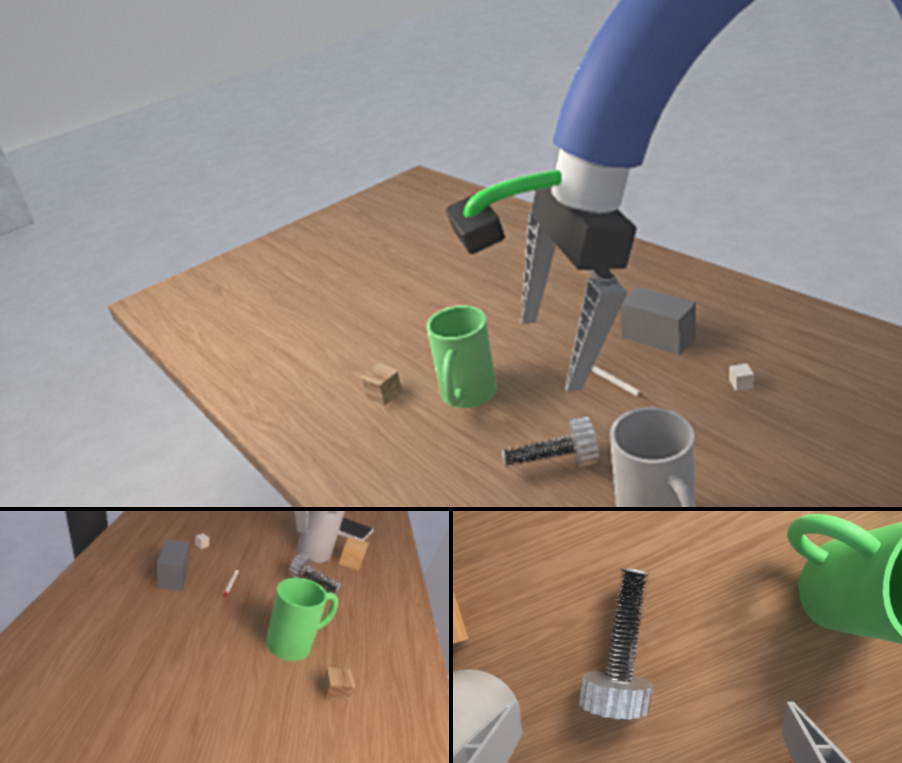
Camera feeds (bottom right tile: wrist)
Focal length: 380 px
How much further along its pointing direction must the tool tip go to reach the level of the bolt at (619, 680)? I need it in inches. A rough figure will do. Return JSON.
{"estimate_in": 3}

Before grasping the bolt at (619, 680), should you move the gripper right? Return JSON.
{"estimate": false}

